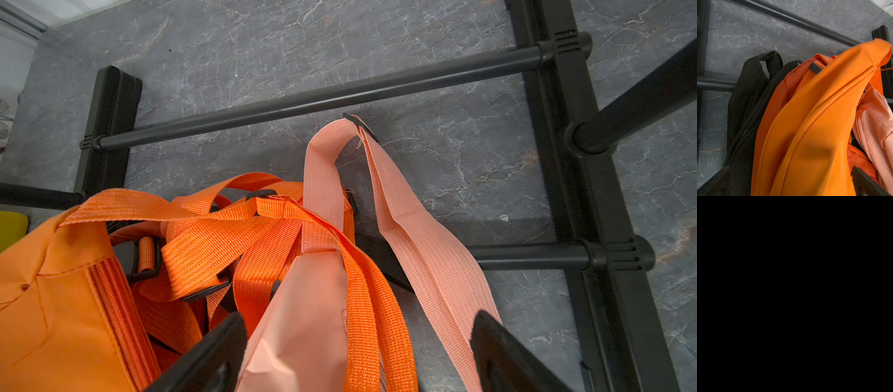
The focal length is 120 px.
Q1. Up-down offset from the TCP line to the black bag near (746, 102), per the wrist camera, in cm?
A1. Up 1.5 cm.

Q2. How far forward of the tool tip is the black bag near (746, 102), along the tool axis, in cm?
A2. 8.9 cm.

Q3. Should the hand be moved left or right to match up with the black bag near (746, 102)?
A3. Left.

